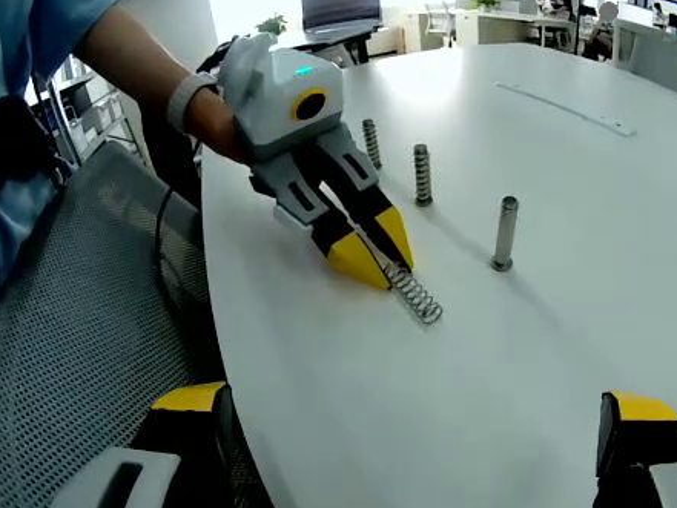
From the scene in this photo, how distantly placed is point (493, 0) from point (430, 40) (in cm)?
106.6

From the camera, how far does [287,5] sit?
322.7 centimetres

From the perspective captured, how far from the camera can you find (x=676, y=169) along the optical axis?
245 millimetres

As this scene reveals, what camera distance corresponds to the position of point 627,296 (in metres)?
0.167

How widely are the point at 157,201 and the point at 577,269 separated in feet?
1.435

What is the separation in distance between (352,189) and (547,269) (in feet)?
0.524

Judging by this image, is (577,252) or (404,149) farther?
(404,149)

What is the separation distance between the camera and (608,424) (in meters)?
0.066

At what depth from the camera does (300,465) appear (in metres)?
0.155

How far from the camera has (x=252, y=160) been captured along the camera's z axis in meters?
0.232

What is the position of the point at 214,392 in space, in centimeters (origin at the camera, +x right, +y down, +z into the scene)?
(-4.5, 4.7, 10.1)

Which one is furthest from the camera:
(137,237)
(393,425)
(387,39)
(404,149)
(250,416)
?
(387,39)

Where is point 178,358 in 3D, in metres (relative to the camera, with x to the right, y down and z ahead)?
(-0.136, 0.085, 0.239)

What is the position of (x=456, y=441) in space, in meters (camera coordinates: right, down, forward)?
(0.057, 0.101, 0.145)

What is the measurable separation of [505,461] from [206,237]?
33.2cm

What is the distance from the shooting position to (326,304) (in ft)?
0.770

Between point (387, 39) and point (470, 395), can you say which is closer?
point (470, 395)

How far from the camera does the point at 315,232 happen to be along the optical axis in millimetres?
226

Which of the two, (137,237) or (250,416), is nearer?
(250,416)

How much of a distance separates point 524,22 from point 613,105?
140.02 inches

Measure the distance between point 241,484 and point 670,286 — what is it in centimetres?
33.5

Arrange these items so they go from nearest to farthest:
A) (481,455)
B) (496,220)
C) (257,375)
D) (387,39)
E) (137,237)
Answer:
(481,455)
(257,375)
(496,220)
(137,237)
(387,39)

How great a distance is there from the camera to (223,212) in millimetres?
365
